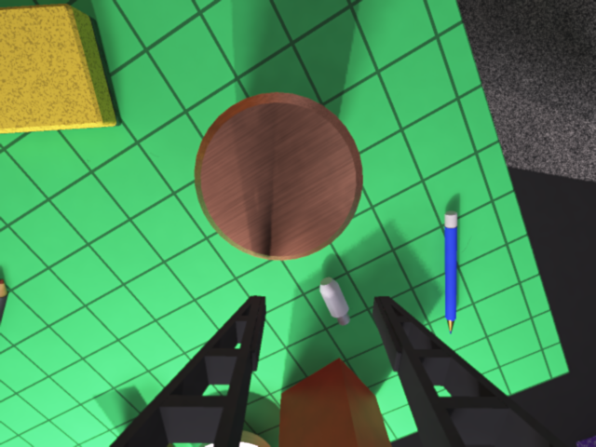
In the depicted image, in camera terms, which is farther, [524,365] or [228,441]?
[524,365]

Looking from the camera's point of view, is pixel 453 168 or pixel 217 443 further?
pixel 453 168

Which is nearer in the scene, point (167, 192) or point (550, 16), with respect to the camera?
point (167, 192)

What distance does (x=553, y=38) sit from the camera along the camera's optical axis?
0.486 meters

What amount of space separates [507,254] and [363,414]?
19.5 cm

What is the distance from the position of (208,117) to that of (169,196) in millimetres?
72

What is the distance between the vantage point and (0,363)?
0.927ft

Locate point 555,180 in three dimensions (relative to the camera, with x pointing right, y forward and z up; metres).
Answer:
(0.882, 0.957, 0.148)

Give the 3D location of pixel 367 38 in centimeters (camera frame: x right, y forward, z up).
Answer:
(4.9, 19.7, 13.1)

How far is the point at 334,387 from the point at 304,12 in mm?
309

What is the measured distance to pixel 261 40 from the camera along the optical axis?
196 mm

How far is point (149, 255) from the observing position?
248 millimetres

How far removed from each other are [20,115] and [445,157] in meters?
0.306

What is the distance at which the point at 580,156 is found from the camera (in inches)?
21.67

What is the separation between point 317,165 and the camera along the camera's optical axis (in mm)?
117

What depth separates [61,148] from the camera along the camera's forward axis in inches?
8.53

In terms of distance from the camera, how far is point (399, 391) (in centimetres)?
30.7

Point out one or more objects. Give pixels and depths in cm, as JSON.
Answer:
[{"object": "pen", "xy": [451, 266], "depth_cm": 24.8}, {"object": "sponge", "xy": [53, 71], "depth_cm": 17.7}, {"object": "box", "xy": [331, 412], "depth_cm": 24.5}, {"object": "plug", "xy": [334, 300], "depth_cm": 24.6}, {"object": "can", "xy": [278, 176], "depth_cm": 11.8}]
